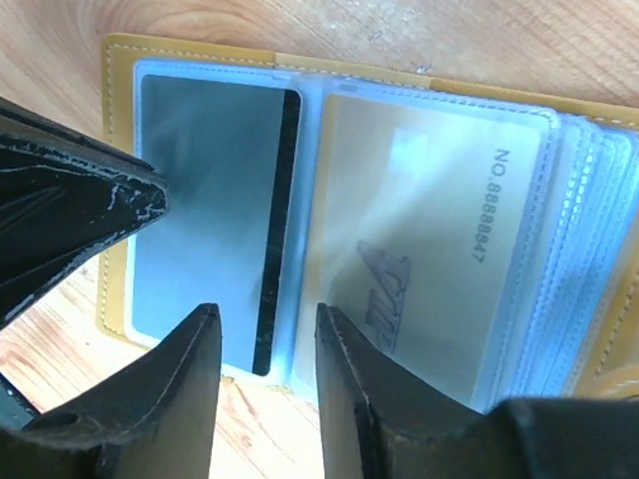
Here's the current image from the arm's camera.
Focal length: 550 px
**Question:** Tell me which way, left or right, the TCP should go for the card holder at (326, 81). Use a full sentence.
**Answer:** For alignment with the card holder at (326, 81), the direction of travel is right.

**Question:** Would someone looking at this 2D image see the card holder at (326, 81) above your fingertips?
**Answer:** Yes.

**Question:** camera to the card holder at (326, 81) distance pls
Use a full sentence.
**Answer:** Seen from the camera, the card holder at (326, 81) lies at a depth of 135 millimeters.

